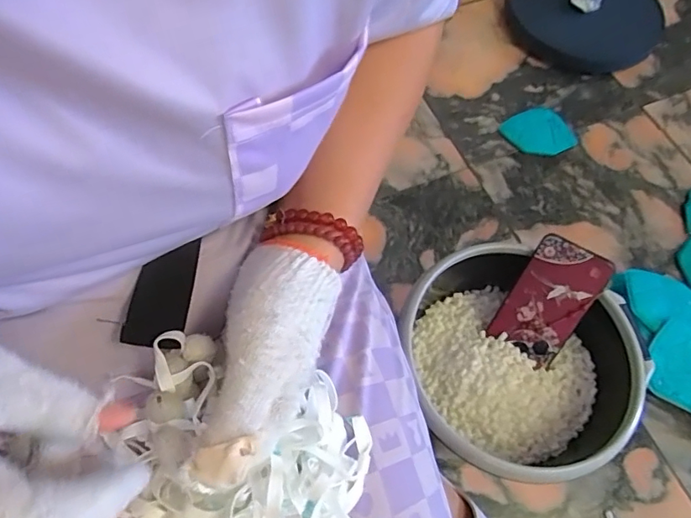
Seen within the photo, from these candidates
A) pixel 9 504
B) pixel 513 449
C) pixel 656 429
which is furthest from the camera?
pixel 656 429

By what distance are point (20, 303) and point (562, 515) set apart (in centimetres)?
72.6

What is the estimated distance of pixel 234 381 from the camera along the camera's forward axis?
23.5 centimetres

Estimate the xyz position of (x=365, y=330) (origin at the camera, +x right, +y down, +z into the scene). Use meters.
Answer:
(0.014, 0.053, 0.367)

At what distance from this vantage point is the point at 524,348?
0.584m

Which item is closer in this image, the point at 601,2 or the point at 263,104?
the point at 263,104

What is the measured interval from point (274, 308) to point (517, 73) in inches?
39.85

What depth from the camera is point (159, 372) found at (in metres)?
0.257

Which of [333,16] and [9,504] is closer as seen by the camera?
[9,504]

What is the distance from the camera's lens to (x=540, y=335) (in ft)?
1.892

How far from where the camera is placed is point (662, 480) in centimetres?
72.5

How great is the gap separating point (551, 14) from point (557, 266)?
0.815m

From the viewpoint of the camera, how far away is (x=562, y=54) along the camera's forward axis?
1.104m

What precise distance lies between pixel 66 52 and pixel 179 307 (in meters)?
0.146

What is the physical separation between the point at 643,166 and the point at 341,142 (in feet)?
2.894

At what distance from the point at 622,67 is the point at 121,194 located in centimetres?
115.3

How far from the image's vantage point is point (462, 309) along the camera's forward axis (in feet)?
2.075

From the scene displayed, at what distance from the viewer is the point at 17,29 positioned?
0.503ft

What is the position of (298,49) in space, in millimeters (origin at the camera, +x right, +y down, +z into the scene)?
(-20, -85, 208)

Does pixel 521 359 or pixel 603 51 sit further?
pixel 603 51

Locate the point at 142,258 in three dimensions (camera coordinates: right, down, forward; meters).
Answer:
(-0.114, 0.000, 0.275)

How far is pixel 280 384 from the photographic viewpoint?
243 millimetres

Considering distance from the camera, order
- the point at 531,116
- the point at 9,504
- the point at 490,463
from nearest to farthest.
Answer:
the point at 9,504 < the point at 490,463 < the point at 531,116
